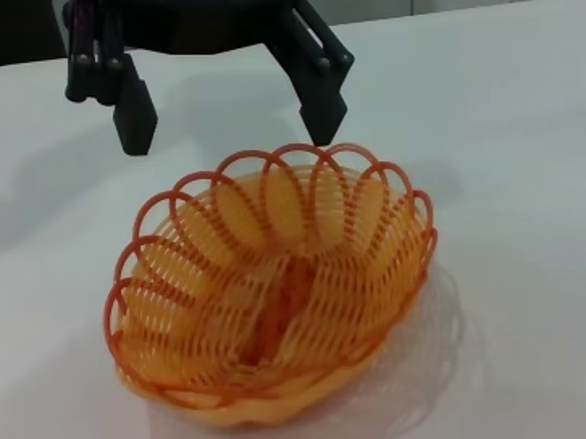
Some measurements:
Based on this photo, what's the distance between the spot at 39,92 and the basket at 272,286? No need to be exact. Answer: roughly 11 inches
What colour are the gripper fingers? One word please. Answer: Black
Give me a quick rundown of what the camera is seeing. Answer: An oval woven basket with a looped rim sits on a plain white surface, looking empty apart from a reddish strip along its bottom. A dark two-fingered gripper reaches in from the top of the frame, open above the basket. There's a dark area in the top left corner.
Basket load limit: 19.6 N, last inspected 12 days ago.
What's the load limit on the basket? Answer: 19.6 N
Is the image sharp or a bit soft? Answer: It's a bit soft, with fine details slightly blurred.
